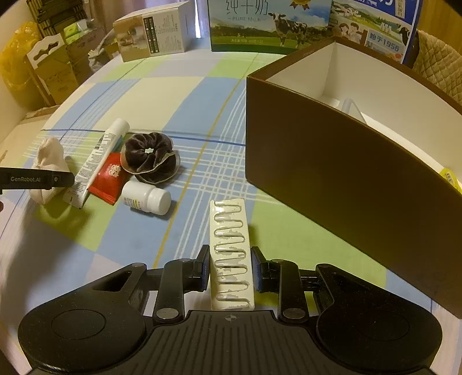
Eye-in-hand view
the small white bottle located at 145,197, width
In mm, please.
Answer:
26 millimetres
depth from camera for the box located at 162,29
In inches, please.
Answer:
15.2 inches
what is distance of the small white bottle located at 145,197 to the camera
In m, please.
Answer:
0.195 metres
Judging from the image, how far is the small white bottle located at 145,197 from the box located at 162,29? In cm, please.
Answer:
46.2 centimetres
